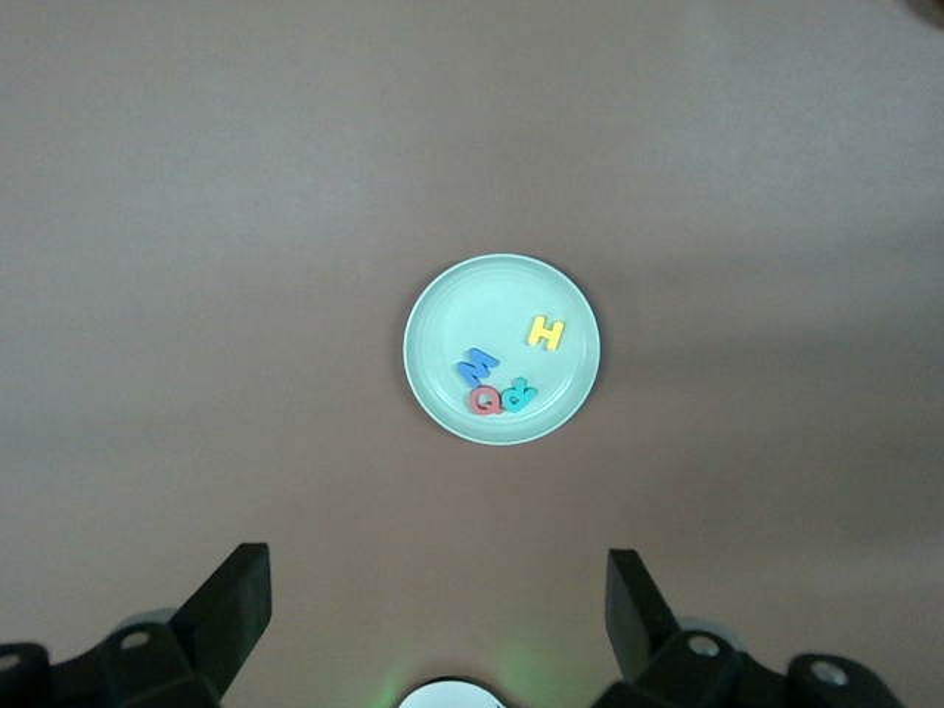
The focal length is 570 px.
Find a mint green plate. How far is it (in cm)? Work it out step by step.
Position in the image: (483, 303)
Edge pixels: (404, 349), (599, 349)
Size in the image = 599 − 404 = 195 px
Physical size ≈ 19.9 cm
Distance = focal length × physical size ÷ size in the image = 570 × 19.9 ÷ 195 = 58.2 cm
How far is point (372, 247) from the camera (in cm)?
58.3
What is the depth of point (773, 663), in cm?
70.4
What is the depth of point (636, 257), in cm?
58.7
